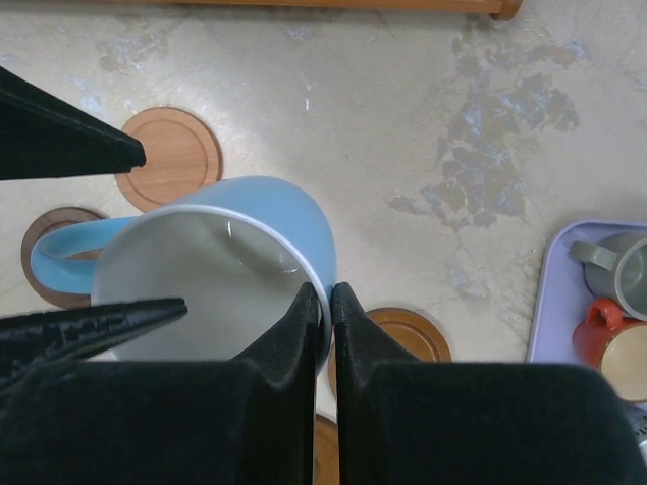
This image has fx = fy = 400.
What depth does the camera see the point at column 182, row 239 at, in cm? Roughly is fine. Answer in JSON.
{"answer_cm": 17}
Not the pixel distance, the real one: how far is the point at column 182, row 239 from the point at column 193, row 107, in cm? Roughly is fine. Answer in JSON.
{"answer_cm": 20}
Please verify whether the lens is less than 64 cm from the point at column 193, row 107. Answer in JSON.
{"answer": true}
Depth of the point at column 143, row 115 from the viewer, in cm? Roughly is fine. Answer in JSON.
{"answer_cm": 33}
